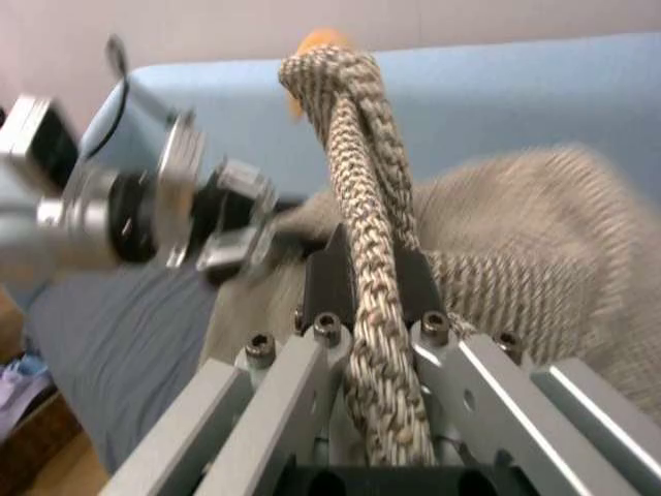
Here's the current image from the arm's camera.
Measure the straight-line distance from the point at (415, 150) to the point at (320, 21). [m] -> roughly 0.288 m
